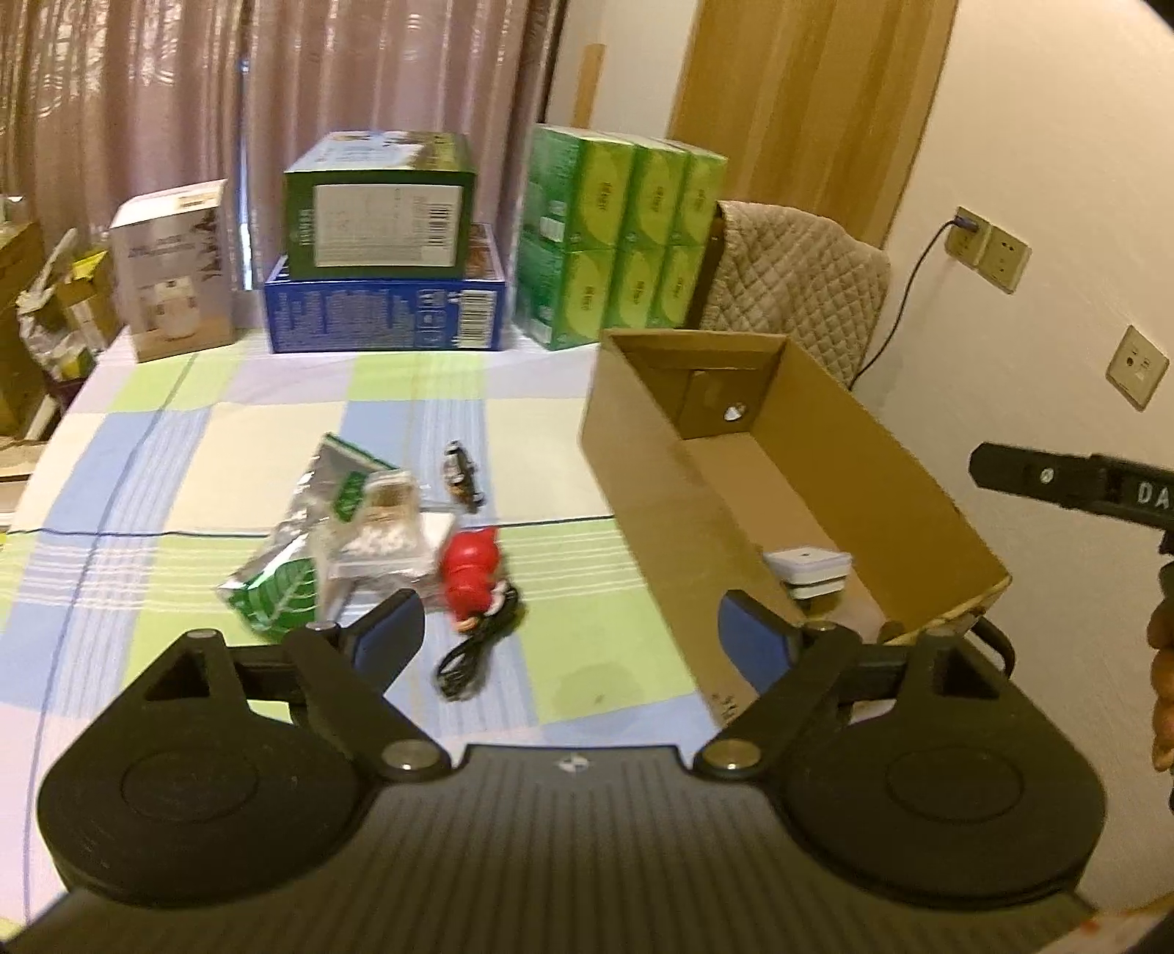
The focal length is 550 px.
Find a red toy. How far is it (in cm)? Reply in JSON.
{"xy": [470, 558], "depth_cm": 37.3}
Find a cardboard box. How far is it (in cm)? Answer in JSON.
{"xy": [723, 448], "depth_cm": 58.2}
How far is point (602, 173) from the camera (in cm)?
54.7
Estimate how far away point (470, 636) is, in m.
0.35
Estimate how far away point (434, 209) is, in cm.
51.3
